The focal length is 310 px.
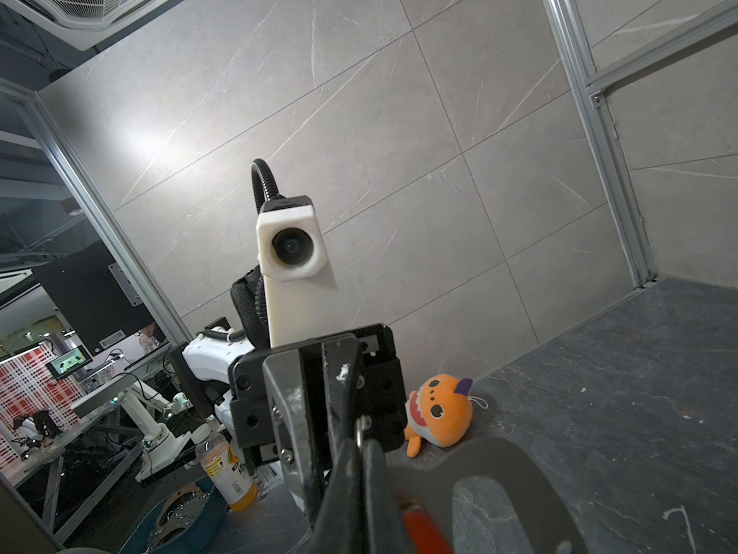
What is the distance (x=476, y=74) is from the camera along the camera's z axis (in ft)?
2.214

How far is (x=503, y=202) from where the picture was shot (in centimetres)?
72.4

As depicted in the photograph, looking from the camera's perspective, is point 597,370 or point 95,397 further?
point 95,397

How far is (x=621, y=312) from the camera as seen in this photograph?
0.663 meters

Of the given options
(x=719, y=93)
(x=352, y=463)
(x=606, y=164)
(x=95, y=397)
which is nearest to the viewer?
(x=352, y=463)

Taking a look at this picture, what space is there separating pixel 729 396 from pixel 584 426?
175 millimetres

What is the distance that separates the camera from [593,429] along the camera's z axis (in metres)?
0.475

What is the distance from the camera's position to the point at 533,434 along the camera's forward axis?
51.8 cm

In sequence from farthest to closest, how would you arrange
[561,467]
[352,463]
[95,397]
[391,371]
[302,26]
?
[95,397] > [302,26] > [561,467] > [391,371] > [352,463]

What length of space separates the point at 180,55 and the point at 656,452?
100.6 centimetres

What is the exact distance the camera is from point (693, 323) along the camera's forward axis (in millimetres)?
556

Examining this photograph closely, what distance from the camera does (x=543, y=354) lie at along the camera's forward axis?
66.8 centimetres

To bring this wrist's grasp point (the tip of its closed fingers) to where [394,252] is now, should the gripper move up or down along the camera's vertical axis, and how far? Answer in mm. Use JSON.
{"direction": "up", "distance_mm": 103}

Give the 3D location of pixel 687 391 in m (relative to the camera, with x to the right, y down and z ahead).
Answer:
(0.461, 0.155, 0.460)

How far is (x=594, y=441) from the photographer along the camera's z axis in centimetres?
46.0

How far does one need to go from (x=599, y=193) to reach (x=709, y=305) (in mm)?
294

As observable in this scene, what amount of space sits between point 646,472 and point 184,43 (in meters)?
1.009

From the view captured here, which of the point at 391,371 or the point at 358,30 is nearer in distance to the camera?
the point at 391,371

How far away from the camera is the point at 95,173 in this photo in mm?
645

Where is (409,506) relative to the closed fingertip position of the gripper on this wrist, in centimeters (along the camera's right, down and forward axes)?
(1.7, 2.1, 0.9)

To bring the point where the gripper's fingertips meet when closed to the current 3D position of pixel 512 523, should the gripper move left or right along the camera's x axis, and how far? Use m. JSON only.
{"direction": "right", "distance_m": 0.195}

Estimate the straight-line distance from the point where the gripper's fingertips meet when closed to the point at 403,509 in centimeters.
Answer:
2.6

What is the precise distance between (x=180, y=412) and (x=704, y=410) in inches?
54.85

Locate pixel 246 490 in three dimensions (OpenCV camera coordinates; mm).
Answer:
(-283, 461, 707)

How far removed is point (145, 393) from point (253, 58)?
113.4cm

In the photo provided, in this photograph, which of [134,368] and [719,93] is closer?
[719,93]

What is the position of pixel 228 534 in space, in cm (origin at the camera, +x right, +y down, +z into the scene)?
(-30.1, 51.5, 65.6)
